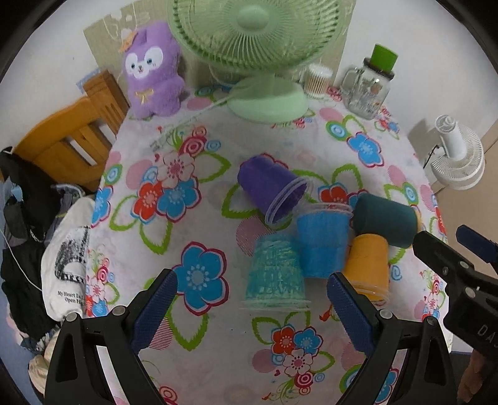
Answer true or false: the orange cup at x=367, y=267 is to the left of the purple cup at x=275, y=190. False.
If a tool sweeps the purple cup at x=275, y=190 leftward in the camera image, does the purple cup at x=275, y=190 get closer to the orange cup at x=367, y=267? No.
